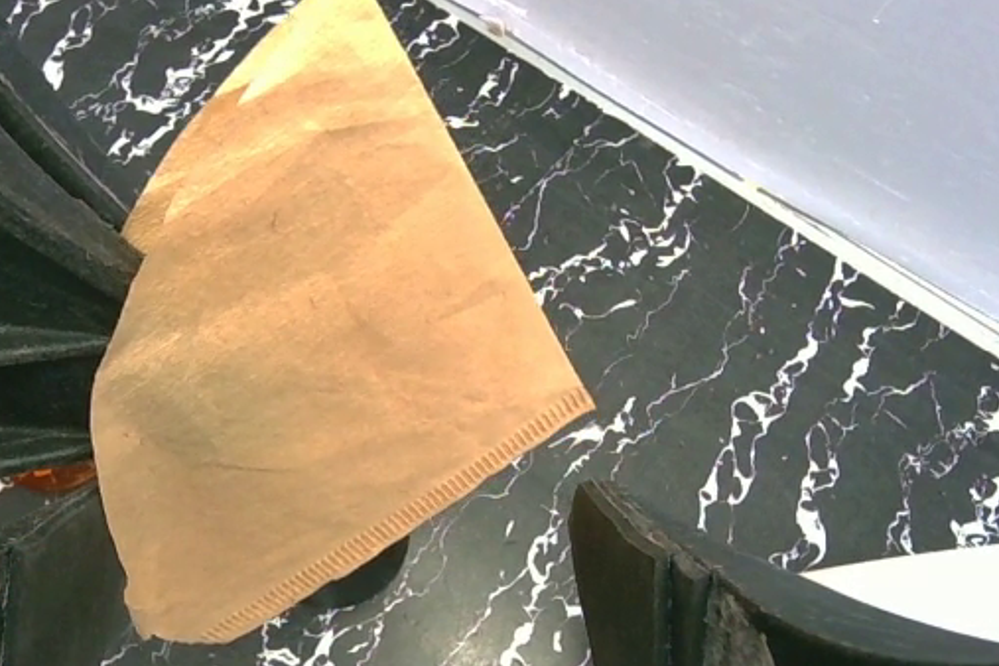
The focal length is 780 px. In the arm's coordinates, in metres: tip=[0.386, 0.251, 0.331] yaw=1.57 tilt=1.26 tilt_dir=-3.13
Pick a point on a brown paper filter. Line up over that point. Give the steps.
Brown paper filter: pixel (333, 353)
Spot straight below the gripper: (351, 492)
Offset right in the image ~ -0.001 m
Offset up in the image ~ 0.016 m
Image right, in the arm's axes = (cos(yaw), sin(yaw)) = (cos(1.57), sin(1.57)) = (0.001, 1.000)
Image up, in the arm's axes = (-sin(yaw), cos(yaw)) = (-1.000, 0.001)
Move = offset right * image right + offset up * image up = -0.001 * (0.001, 1.000) + 0.016 * (-1.000, 0.001) = (-0.016, -0.001) m
Goal = tip + move = (0.386, 0.251) + (-0.016, -0.001) = (0.370, 0.250) m
Length of the move = sqrt((-0.016)**2 + (-0.001)**2) = 0.016 m
Lined up to begin with (within 0.02 m)? 0.016 < 0.02, so yes
